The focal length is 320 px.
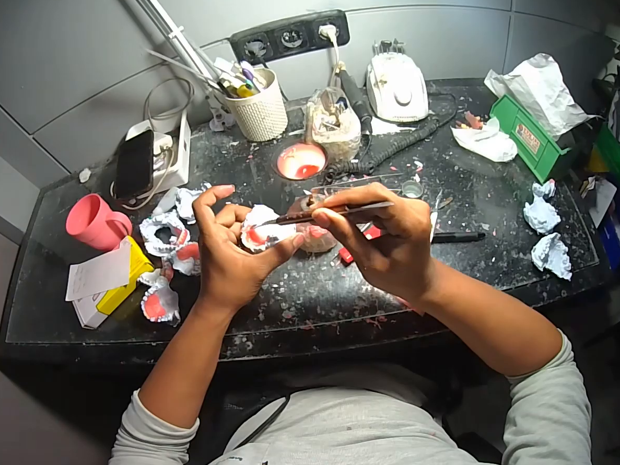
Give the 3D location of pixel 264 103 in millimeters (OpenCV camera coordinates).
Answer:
(-66, -214, 501)

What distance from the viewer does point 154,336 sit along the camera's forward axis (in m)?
0.41

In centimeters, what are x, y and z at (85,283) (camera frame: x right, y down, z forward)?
(-37.1, 8.2, 43.6)

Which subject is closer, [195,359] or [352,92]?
[195,359]

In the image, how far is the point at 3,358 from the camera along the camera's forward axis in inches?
16.69

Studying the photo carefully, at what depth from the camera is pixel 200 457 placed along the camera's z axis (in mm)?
352

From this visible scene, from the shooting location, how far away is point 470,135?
0.49m

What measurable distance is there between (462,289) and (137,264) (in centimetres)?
44.9

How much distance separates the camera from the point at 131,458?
27.1 cm

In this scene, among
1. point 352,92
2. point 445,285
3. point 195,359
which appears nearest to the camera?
point 445,285

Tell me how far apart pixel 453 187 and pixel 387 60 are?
0.26m

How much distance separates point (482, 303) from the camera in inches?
11.84

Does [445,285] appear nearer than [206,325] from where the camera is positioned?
Yes

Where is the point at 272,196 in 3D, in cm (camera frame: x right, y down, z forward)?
(-5.9, -5.7, 50.7)

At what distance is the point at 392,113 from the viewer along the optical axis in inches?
21.12

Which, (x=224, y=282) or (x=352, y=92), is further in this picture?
(x=352, y=92)

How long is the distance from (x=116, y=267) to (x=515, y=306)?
0.56 meters

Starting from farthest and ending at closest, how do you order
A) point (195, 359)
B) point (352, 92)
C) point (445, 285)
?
point (352, 92), point (195, 359), point (445, 285)

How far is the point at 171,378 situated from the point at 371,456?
24.8 cm

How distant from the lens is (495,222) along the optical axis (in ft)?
1.42

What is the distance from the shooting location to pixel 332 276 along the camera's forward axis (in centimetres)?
42.9

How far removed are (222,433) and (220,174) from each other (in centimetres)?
43.0

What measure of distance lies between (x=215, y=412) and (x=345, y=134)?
0.46 metres
